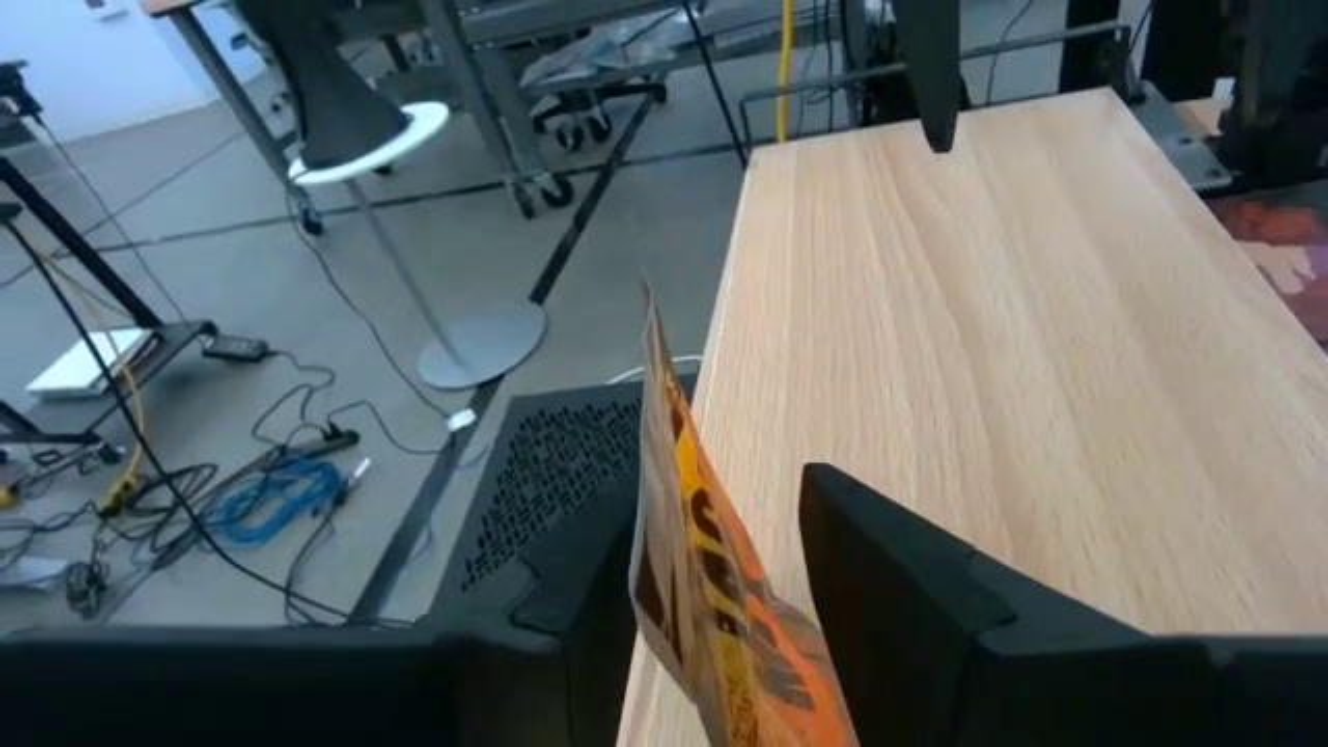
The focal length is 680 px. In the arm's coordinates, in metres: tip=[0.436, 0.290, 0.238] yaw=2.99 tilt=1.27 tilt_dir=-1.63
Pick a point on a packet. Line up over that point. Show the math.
Packet: pixel (696, 542)
Spot straight below the gripper: (734, 505)
Offset right in the image ≈ -0.006 m
Offset up in the image ≈ -0.007 m
Image right, in the arm's axes = (cos(yaw), sin(yaw)) = (cos(2.99), sin(2.99)) = (-0.989, 0.151)
Image up, in the arm's axes = (-sin(yaw), cos(yaw)) = (-0.151, -0.989)
Move = offset right · image right + offset up · image up = -0.006 · (-0.989, 0.151) + (-0.007) · (-0.151, -0.989) = (0.007, 0.006) m
Goal = tip + move = (0.436, 0.290) + (0.007, 0.006) = (0.443, 0.296) m
Length of the move = √(0.007² + 0.006²) = 0.009 m
Lined up already (within 0.02 m)? 0.009 < 0.02, so yes
